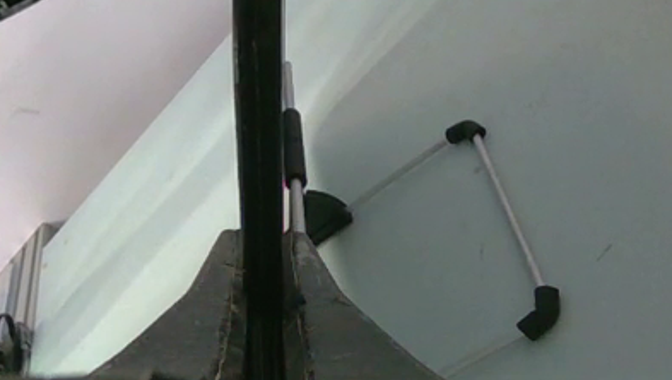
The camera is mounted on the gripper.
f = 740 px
As seen in the photo, which lies farther from the camera: the spot at pixel (139, 29) or the spot at pixel (452, 19)?
the spot at pixel (139, 29)

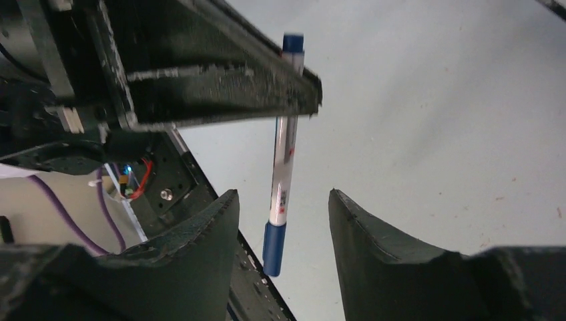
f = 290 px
As seen in the photo, which lies farther from the camera: the spot at pixel (396, 223) or the spot at pixel (122, 158)?
the spot at pixel (122, 158)

